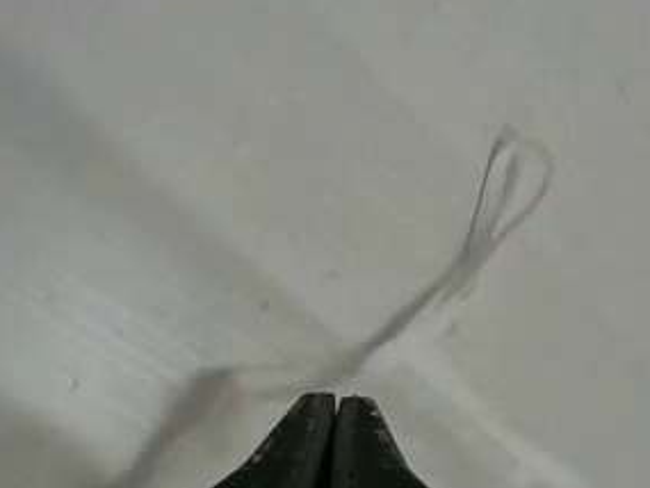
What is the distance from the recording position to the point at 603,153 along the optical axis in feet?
1.260

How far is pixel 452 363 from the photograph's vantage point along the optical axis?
325 mm

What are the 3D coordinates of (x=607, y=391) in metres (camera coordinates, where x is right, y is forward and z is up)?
(0.120, 0.370, -0.063)

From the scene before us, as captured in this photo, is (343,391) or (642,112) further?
(642,112)

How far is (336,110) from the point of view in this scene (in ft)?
1.020

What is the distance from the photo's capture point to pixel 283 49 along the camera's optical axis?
30.3 centimetres

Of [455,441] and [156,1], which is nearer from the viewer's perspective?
[156,1]

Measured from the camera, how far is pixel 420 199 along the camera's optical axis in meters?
0.326

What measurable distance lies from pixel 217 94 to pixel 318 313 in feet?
0.254

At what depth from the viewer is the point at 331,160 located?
307 millimetres

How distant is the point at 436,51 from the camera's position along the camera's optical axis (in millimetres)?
339

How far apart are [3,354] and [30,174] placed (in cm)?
5.0

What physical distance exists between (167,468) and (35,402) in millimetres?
44

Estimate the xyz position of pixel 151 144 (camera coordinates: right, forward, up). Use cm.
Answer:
(-5.2, 27.3, 2.9)

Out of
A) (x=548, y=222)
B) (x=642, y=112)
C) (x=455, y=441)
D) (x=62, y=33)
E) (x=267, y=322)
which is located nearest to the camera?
(x=62, y=33)

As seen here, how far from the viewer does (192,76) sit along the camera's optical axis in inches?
11.15

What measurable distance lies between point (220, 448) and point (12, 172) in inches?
3.97

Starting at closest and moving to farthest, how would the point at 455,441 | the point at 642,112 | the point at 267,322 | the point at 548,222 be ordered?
1. the point at 267,322
2. the point at 455,441
3. the point at 548,222
4. the point at 642,112

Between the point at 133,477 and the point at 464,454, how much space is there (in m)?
0.127

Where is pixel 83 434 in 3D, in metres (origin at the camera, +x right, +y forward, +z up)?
(-0.068, 0.251, -0.054)

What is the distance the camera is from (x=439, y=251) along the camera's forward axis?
1.076 feet

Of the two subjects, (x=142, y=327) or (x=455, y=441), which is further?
(x=455, y=441)

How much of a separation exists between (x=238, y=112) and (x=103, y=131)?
0.149 ft
